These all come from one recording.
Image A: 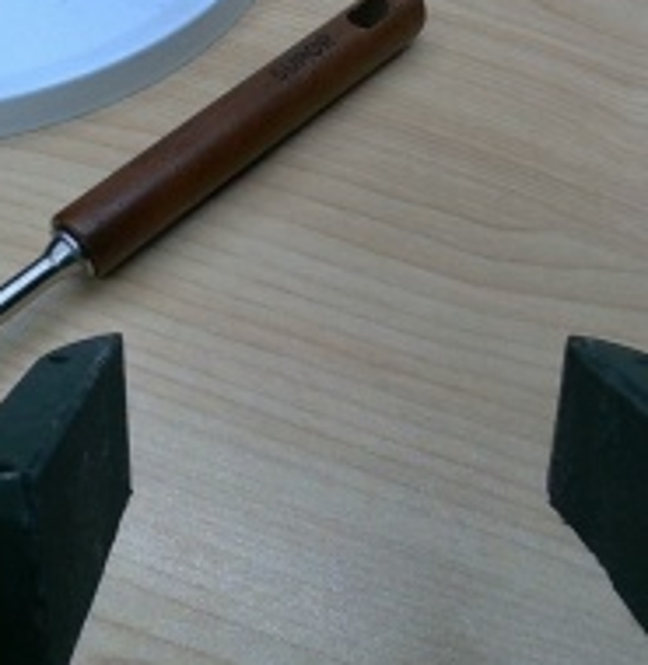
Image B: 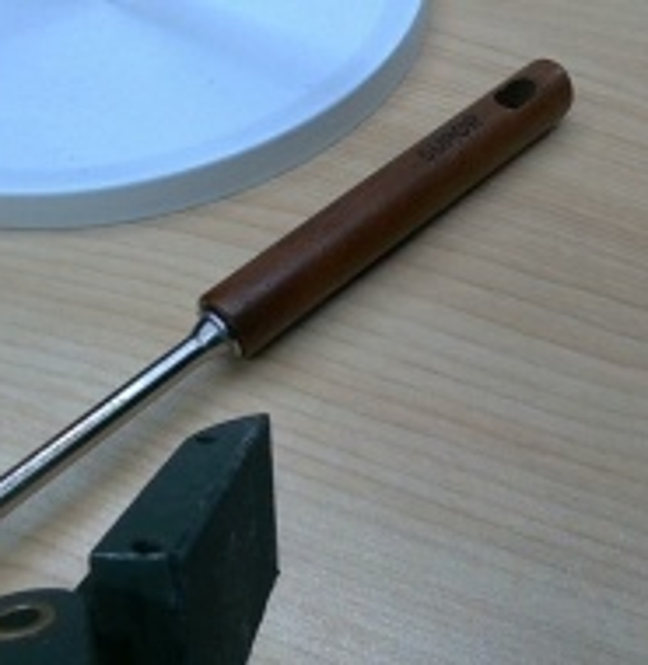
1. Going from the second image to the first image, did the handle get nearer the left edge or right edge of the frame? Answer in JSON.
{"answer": "left edge"}
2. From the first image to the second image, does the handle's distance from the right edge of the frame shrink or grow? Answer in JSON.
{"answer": "shrink"}
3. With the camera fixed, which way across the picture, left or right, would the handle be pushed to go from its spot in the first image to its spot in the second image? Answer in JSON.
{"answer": "right"}
